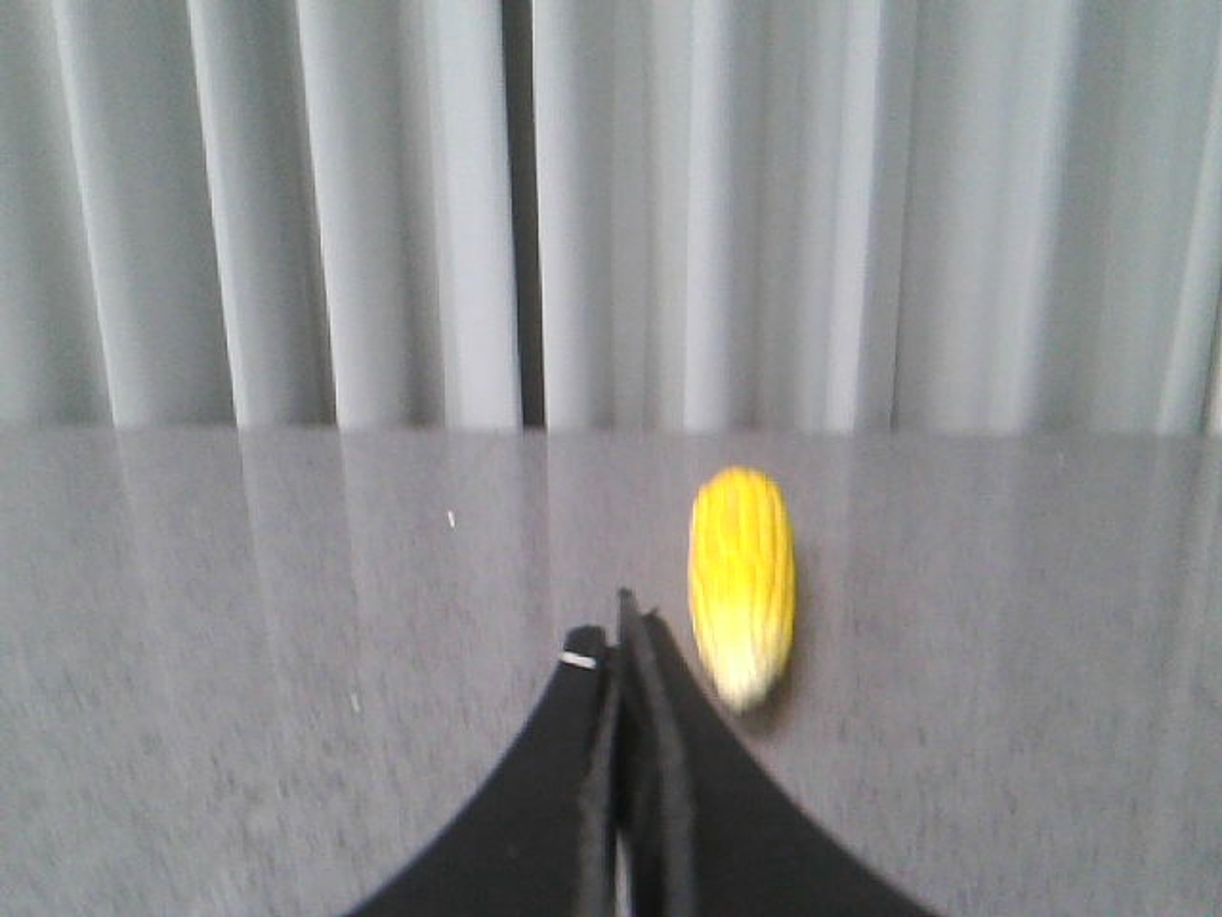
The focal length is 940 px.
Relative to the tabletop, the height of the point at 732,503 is 4.9 centimetres.
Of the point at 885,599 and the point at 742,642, the point at 742,642 is higher.
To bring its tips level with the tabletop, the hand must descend 14.4 centimetres.
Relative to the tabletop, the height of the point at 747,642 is 3.1 centimetres.
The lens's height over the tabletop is 20.6 centimetres.
